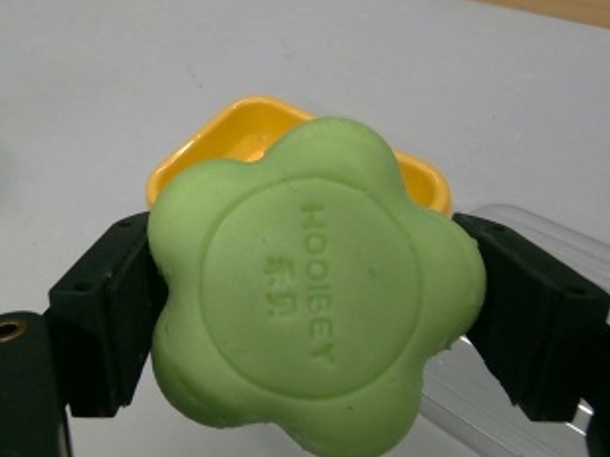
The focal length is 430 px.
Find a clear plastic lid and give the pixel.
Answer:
(561,256)

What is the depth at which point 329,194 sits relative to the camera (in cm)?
6.9

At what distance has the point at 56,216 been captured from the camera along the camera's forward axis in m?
0.246

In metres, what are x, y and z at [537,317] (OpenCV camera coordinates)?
(0.038, 0.015, 0.074)

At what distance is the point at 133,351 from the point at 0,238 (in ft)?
0.734

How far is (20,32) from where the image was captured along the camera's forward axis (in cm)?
37.4

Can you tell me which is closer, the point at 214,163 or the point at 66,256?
the point at 214,163

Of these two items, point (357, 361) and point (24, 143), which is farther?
point (24, 143)

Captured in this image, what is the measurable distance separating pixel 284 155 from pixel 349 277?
0.92 inches

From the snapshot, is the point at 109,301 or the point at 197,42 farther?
the point at 197,42

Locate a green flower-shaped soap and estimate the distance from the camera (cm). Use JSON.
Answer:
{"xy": [315, 285], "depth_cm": 6.8}

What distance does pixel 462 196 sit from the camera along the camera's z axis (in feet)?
0.778

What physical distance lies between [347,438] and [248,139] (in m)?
0.203

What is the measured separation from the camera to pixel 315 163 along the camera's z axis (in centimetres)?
7.1

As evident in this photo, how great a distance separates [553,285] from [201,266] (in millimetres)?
57

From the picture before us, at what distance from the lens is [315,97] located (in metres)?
0.293

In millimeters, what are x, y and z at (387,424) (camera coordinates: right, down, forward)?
(13, 31, 69)

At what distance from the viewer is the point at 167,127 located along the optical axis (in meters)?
0.285

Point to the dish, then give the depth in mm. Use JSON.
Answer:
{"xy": [246, 137], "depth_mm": 248}

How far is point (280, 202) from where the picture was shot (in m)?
0.068
